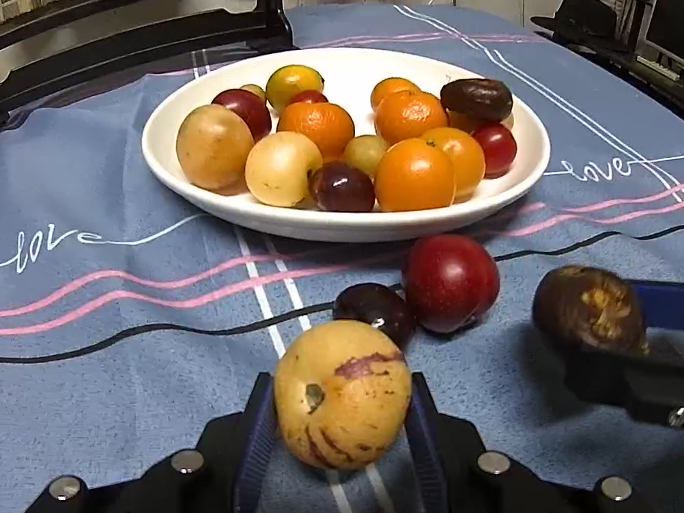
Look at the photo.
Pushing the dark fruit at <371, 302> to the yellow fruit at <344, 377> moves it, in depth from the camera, closer
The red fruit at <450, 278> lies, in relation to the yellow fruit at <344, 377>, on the right side of it in the image.
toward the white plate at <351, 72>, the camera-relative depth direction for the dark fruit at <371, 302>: farther
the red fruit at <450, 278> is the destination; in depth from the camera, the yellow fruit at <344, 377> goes farther
